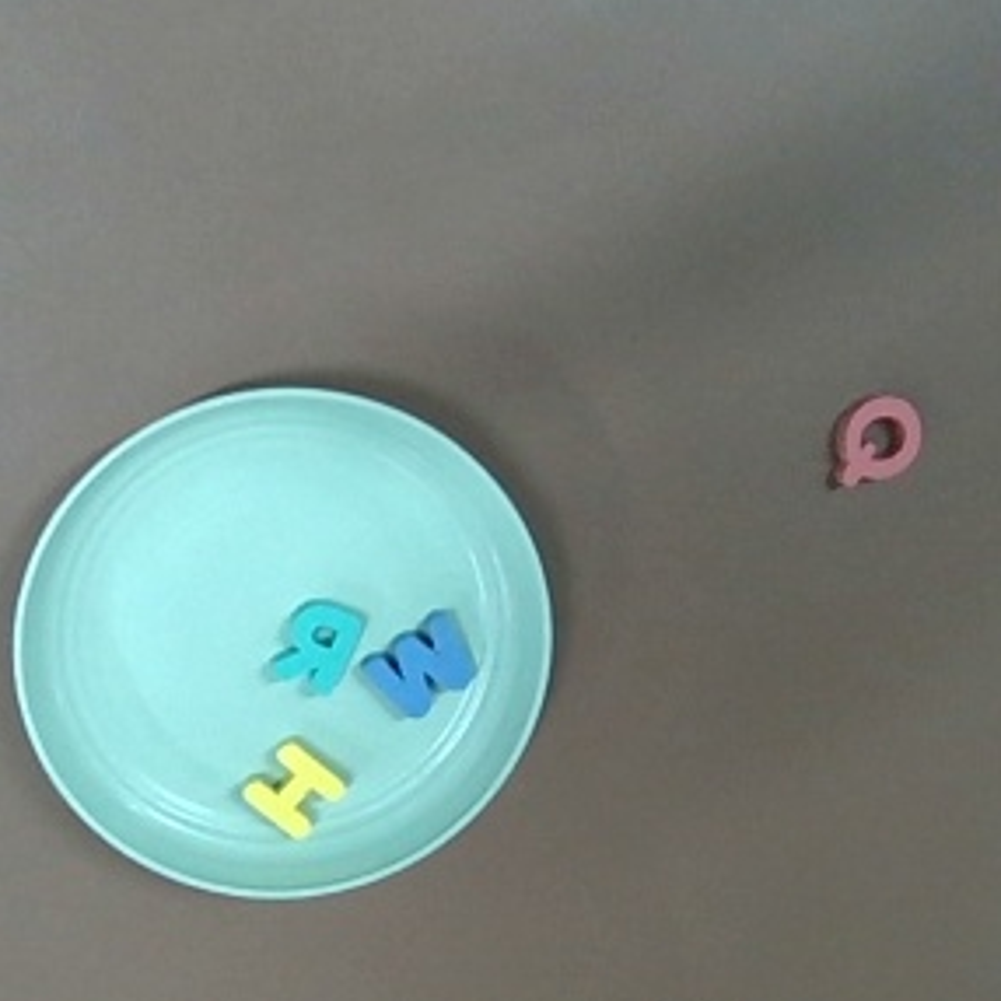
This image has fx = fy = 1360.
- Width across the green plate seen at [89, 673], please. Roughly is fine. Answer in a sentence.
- Side to side, the width of the green plate seen at [89, 673] is about 0.20 m.
